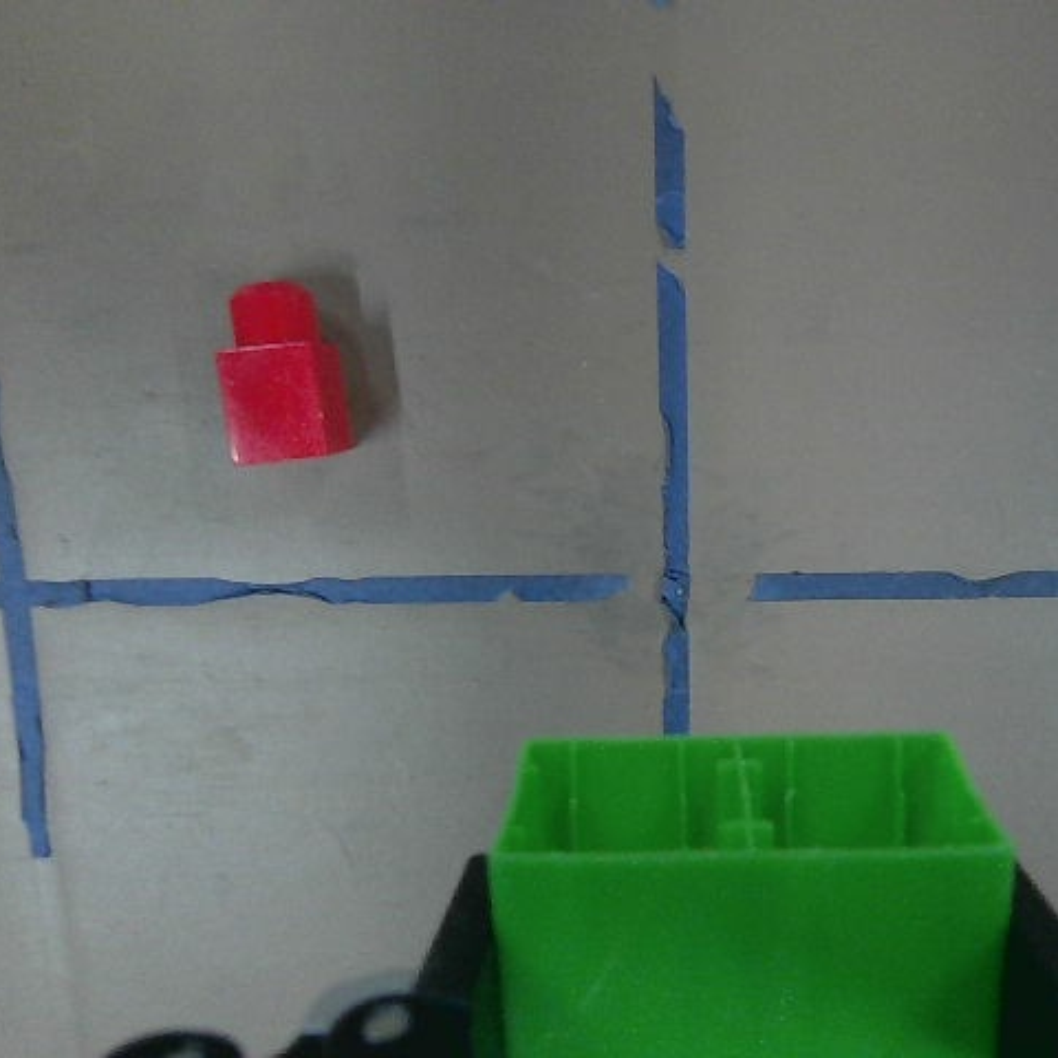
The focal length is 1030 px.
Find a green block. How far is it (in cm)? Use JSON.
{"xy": [708, 898], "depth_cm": 12.1}
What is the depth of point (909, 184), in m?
0.35
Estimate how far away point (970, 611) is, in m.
0.38
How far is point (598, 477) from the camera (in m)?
0.37
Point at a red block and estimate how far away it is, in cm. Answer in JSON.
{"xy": [283, 380], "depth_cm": 32.6}
